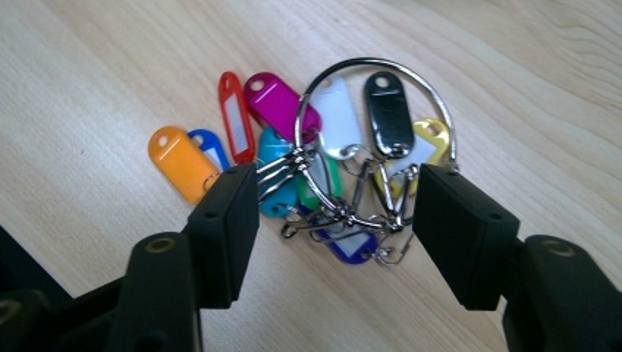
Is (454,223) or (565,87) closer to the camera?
(454,223)

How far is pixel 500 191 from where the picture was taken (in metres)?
0.17

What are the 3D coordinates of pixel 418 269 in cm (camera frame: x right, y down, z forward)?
(5.6, 4.8, 16.4)

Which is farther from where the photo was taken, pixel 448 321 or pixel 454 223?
pixel 448 321

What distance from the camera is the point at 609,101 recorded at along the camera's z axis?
17.6cm

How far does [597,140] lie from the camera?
0.572ft

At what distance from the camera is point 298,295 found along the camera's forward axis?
16.0cm

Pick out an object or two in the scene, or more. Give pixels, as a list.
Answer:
- large metal key ring (367, 60)

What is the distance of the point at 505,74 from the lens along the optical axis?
0.17m

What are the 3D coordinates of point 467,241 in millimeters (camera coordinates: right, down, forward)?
(37, 16, 76)

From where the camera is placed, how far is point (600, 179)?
0.17 meters

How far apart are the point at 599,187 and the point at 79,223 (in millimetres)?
273

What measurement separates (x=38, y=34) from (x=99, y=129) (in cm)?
6.0

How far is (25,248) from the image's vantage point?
156 millimetres

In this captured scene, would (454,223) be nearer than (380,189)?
Yes

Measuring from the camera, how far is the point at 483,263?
7.3cm

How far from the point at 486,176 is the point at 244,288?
139mm

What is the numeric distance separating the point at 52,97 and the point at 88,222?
0.07 meters
